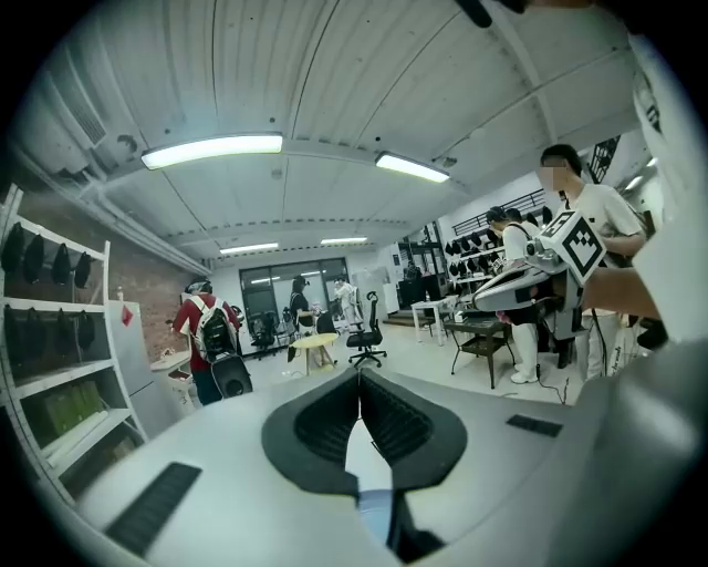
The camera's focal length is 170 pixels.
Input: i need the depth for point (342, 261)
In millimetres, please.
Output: Roughly 5539 millimetres
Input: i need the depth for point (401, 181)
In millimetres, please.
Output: Roughly 2539 millimetres
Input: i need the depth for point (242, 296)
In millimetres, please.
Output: Roughly 4411 millimetres
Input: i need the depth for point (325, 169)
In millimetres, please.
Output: Roughly 2006 millimetres
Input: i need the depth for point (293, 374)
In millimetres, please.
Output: Roughly 2679 millimetres
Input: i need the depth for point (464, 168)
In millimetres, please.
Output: Roughly 2271 millimetres
